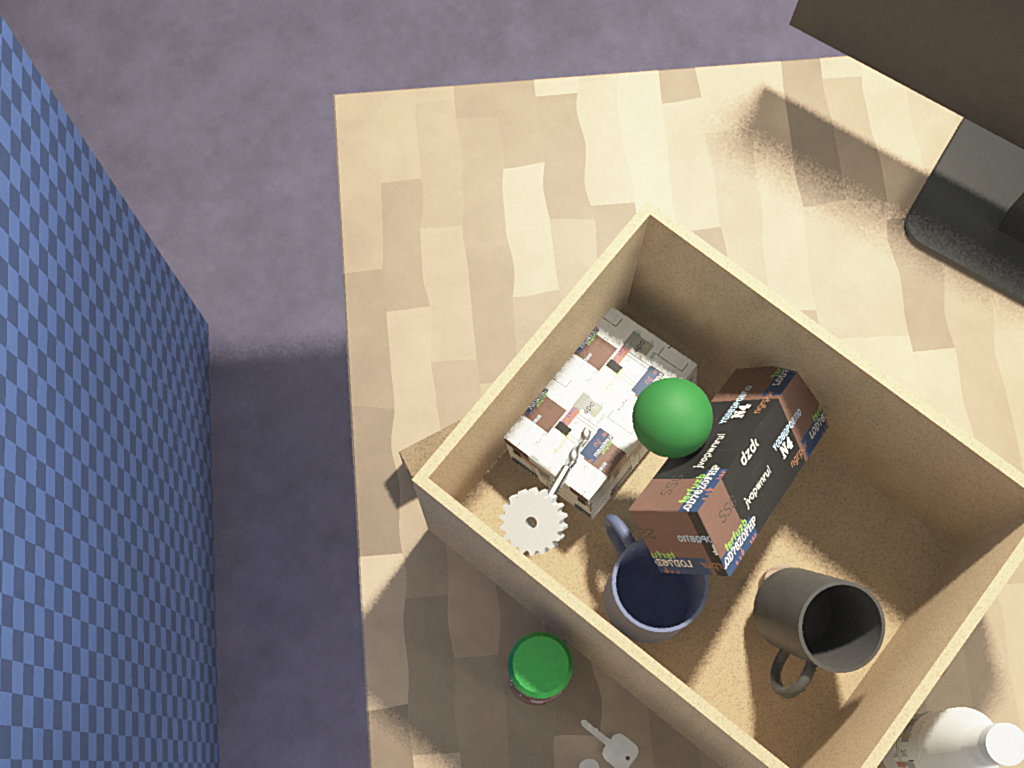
- point (348, 503) to point (964, 659) depth separation (cm): 75
- d(the can at (539, 668), the ball at (672, 417)) (cm): 23
- the can at (539, 668) distance to camera (cm): 108
- which farther point (220, 373) vs the ball at (672, 417): point (220, 373)
- line length point (963, 89) to the box at (731, 473) (cm): 43
- the box at (731, 473) depth from viewpoint (cm): 107
- point (1013, 448) camera range (cm): 127
